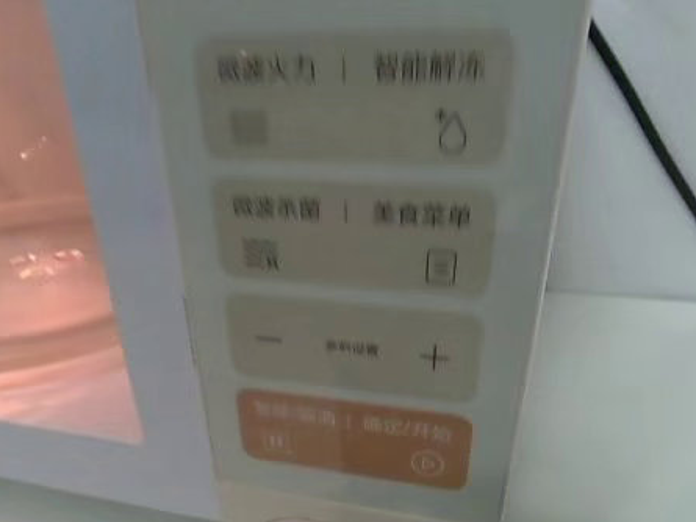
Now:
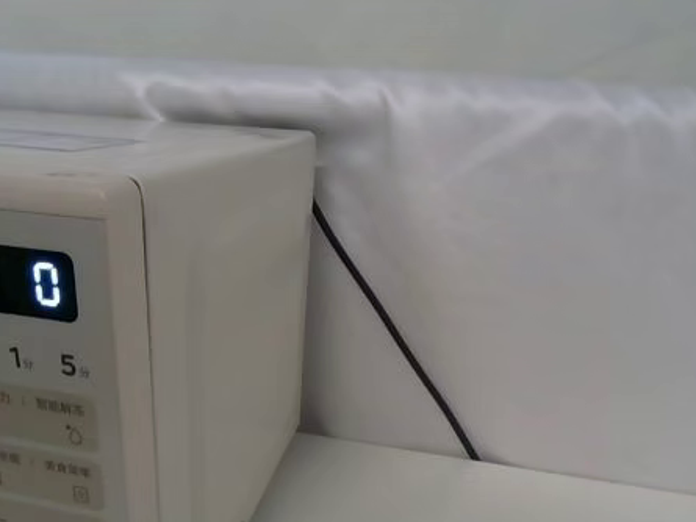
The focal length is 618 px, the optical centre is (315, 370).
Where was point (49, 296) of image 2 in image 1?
out of view
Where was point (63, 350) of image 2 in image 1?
out of view
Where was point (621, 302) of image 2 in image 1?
out of view
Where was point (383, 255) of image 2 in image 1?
[654, 8]
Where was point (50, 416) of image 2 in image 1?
[403, 95]
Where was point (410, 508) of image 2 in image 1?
[695, 364]
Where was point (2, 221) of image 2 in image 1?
out of view
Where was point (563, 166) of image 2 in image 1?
out of view
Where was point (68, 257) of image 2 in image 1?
out of view
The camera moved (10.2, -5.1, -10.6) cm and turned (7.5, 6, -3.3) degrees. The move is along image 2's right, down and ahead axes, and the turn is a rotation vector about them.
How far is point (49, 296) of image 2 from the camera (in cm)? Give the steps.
Same point in image 1: out of view, so can't triangulate
Estimated depth ≈ 20.3 cm
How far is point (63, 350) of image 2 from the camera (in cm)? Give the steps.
Same point in image 1: out of view, so can't triangulate
Estimated depth ≈ 21.0 cm
